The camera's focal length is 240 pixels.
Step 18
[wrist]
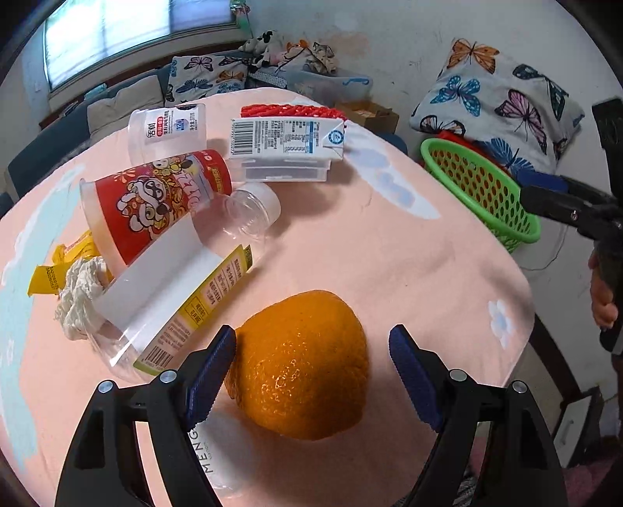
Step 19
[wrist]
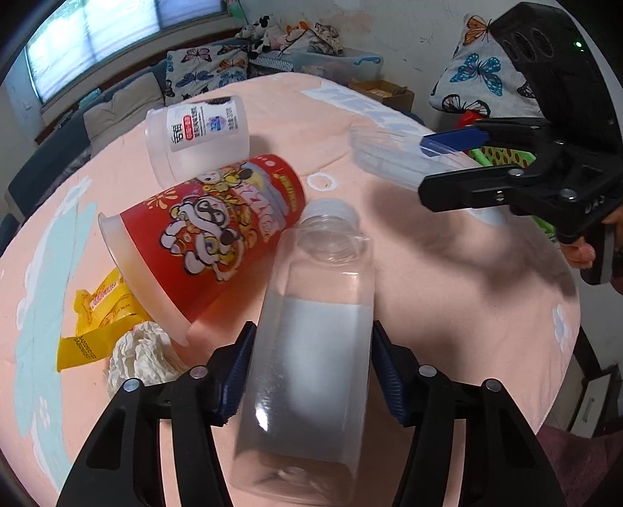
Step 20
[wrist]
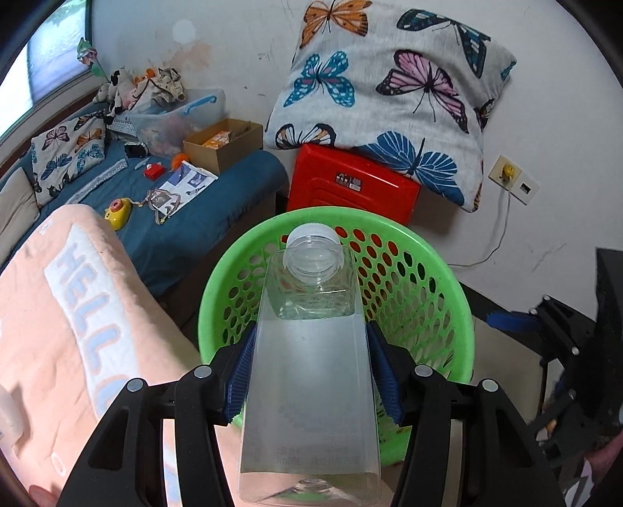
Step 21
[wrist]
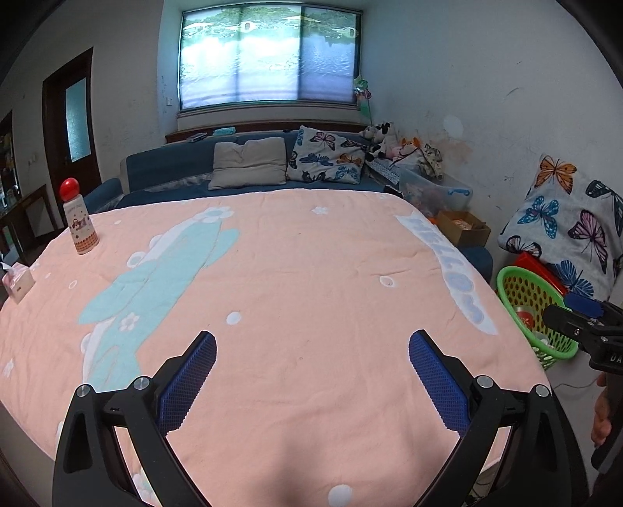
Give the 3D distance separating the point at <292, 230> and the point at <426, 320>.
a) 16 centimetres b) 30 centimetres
b)

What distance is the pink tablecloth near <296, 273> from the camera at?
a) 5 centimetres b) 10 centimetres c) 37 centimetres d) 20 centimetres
c)

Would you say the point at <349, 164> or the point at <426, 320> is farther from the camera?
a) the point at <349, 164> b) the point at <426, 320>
a)

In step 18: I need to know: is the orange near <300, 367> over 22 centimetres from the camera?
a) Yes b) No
b)

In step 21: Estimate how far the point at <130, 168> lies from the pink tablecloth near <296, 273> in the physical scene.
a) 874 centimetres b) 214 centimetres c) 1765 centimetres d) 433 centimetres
b)

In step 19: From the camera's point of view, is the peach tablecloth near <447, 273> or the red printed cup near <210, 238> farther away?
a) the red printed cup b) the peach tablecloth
b)

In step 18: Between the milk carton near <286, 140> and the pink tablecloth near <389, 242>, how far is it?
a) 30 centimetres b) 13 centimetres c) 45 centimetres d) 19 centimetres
b)

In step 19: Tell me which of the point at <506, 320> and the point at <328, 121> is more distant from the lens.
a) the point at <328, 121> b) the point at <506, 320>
a)

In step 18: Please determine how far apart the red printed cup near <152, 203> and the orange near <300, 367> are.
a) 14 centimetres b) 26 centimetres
a)

